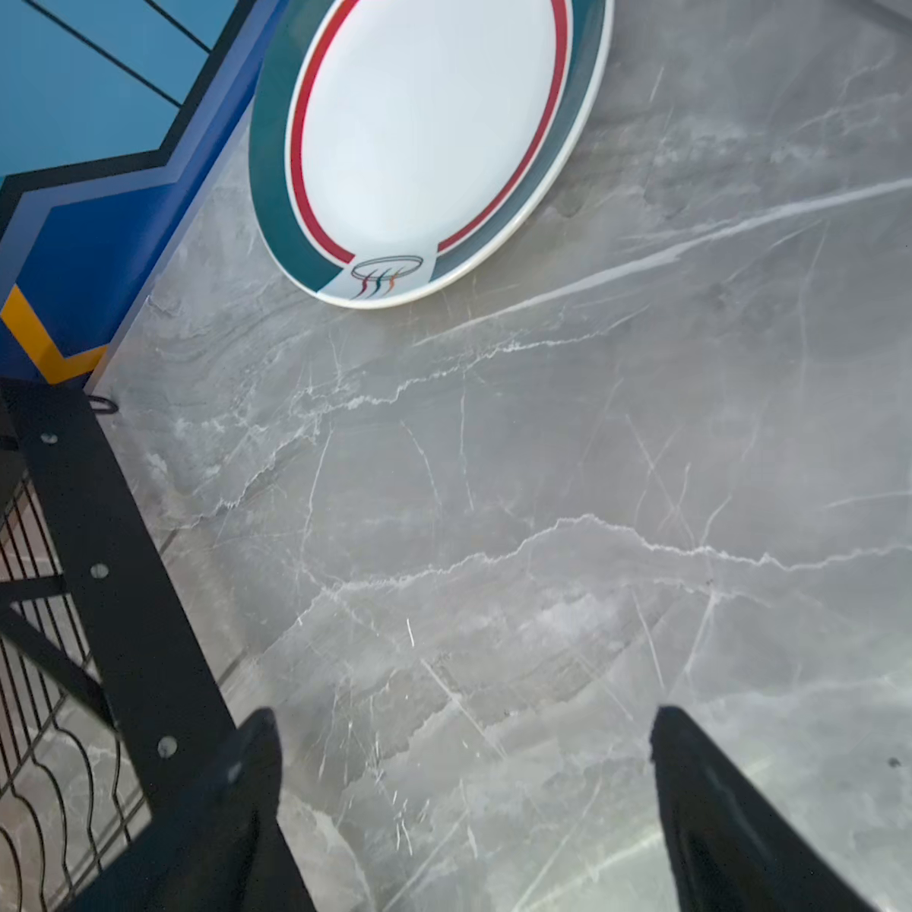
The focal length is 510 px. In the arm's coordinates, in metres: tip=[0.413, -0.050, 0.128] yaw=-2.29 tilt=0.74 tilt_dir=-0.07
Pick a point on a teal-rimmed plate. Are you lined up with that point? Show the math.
Teal-rimmed plate: at (424, 134)
Where the gripper would land, going straight down: (618, 617)
Gap right in the image ~ -0.090 m
Gap up in the image ~ 0.214 m
Image right, in the arm's axes = (cos(yaw), sin(yaw)) = (cos(-2.29), sin(-2.29)) = (-0.659, -0.752)
Image up, in the arm's axes = (-sin(yaw), cos(yaw)) = (0.752, -0.659)
Move = gap right * image right + gap up * image up = -0.090 * (-0.659, -0.752) + 0.214 * (0.752, -0.659) = (0.220, -0.073) m
New position = tip + move = (0.413, -0.050) + (0.220, -0.073) = (0.633, -0.123) m
Length of the move = sqrt(0.220**2 + (-0.073)**2) = 0.232 m
Lined up (within 0.02 m)? 0.232 >= 0.02, so no
